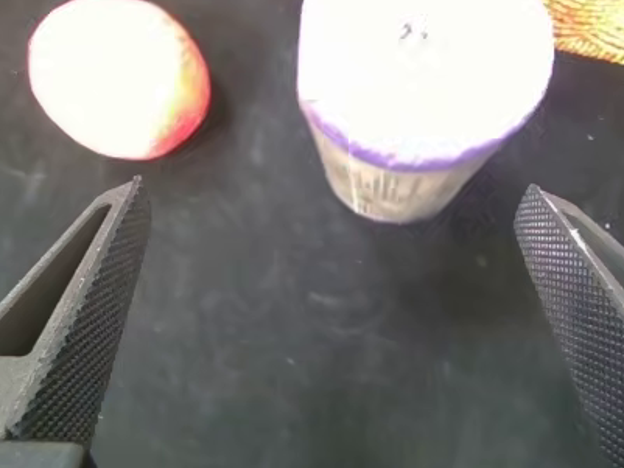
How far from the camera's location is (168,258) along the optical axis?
0.807 ft

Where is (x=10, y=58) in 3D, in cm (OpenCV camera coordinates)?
(-16.5, -9.6, 26.7)

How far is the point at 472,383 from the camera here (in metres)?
0.224

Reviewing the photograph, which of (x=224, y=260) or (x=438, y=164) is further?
(x=224, y=260)

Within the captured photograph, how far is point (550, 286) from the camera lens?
4.56 inches

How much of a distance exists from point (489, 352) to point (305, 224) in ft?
0.326

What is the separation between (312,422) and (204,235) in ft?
0.329

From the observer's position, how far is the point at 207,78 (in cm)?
23.2

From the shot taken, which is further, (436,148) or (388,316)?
(388,316)

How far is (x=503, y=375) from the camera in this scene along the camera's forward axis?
223 millimetres

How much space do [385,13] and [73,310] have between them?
0.328ft

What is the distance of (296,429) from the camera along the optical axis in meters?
0.231

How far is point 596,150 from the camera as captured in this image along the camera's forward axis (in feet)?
0.746

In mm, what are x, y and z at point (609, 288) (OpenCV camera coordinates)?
(54, 10, 93)

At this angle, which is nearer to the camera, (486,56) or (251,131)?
(486,56)

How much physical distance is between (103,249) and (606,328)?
98mm

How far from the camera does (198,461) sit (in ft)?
0.772

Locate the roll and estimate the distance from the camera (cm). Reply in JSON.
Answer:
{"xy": [424, 80], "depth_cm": 12.3}
